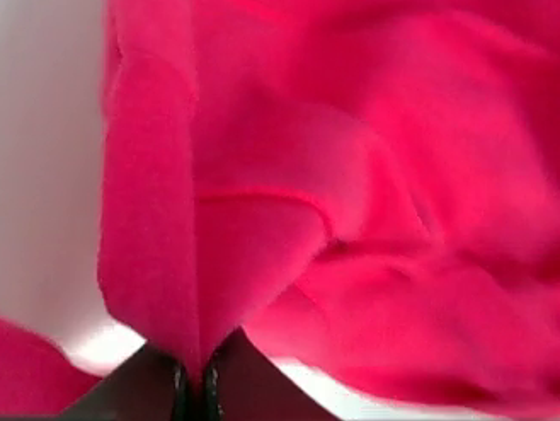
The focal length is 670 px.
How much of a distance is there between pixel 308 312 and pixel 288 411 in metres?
0.224

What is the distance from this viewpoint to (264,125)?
0.285 metres

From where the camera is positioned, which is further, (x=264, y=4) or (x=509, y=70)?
(x=509, y=70)

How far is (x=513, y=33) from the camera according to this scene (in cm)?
36.2

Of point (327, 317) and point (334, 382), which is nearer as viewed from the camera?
point (327, 317)

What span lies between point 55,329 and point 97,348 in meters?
0.022

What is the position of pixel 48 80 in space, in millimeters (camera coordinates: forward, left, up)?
(274, 98, 55)

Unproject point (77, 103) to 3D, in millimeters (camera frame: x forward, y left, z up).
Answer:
(280, 88, 46)

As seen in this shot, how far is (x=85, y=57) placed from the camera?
0.281 metres

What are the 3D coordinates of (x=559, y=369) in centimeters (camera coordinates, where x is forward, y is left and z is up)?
(38.4, -15.3, -8.8)

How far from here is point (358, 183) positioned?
29.4 cm

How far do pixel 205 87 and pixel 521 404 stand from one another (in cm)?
24.4

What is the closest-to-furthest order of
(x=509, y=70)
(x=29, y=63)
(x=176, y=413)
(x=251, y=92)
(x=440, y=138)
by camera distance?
(x=176, y=413), (x=29, y=63), (x=251, y=92), (x=440, y=138), (x=509, y=70)

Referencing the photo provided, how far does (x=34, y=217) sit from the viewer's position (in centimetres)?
27.4

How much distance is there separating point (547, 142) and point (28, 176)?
0.270 m

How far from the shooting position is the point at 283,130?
28.4cm

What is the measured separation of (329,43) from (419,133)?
6.0 cm

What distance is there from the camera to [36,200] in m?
0.274

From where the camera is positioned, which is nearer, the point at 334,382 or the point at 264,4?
the point at 264,4

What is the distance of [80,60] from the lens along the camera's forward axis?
0.280 m

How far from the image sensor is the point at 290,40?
0.312 meters

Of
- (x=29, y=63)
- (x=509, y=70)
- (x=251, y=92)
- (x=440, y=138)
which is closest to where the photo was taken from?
(x=29, y=63)
